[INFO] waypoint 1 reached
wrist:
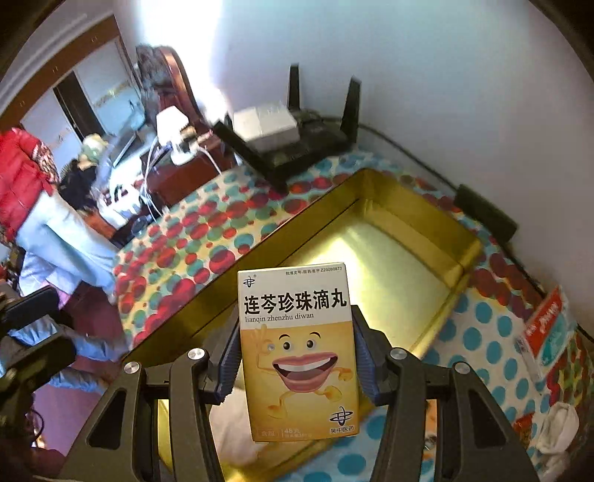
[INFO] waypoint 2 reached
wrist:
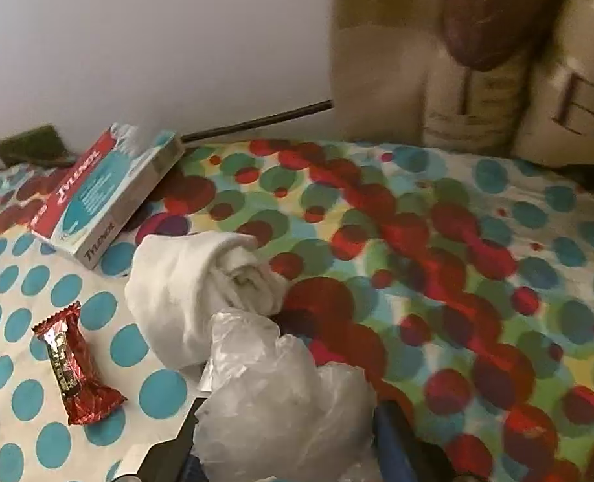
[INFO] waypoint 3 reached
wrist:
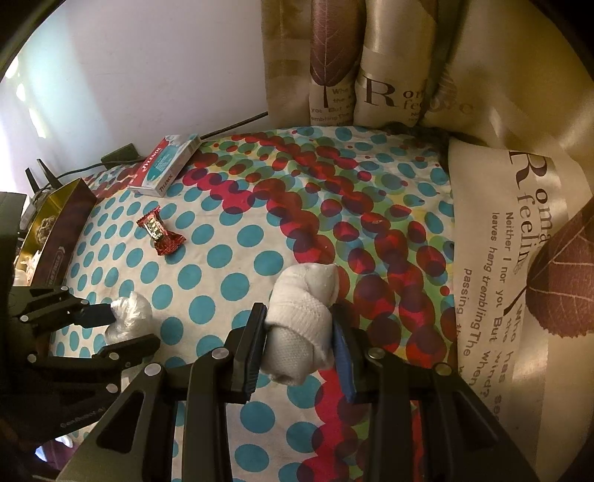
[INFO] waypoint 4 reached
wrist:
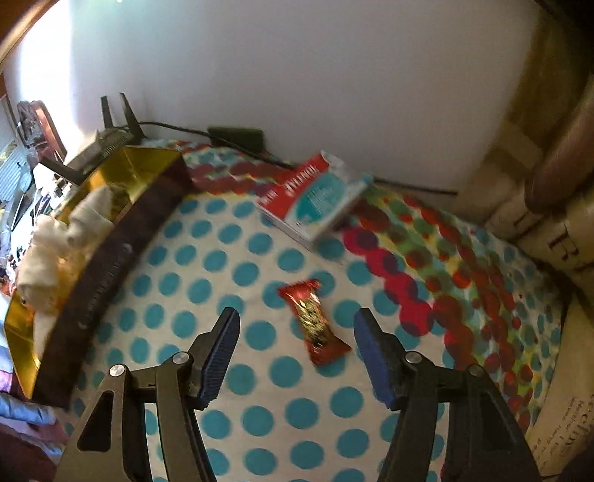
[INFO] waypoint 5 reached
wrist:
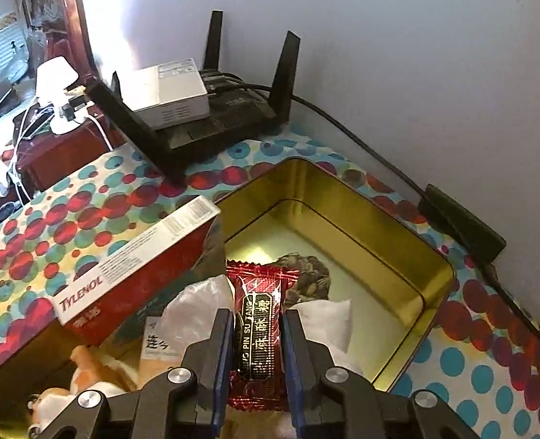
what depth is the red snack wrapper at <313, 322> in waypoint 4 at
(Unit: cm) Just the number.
15.1
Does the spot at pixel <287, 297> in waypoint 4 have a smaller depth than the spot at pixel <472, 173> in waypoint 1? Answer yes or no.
Yes
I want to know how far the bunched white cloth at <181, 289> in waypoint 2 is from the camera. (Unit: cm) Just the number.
13.8
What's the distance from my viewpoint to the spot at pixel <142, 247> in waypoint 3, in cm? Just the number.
20.5
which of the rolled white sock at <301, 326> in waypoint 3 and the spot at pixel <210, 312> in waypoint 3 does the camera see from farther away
spot at pixel <210, 312> in waypoint 3
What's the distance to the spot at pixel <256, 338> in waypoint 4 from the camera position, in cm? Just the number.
16.3
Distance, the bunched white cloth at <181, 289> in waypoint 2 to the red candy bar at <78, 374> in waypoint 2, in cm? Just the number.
7.2
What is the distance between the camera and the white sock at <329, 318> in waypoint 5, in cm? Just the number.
12.8
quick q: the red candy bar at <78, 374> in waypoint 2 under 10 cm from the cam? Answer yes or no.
No
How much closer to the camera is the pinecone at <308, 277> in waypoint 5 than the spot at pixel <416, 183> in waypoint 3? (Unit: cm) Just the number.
5.9
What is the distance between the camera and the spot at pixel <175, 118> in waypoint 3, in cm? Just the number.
27.6
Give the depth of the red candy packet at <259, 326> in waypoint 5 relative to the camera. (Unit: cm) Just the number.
10.8
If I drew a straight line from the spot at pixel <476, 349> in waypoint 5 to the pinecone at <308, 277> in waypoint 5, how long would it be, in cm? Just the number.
16.4
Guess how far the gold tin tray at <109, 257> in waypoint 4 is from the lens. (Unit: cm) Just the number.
16.3
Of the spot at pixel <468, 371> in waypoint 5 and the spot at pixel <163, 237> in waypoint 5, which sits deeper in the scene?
spot at pixel <468, 371> in waypoint 5
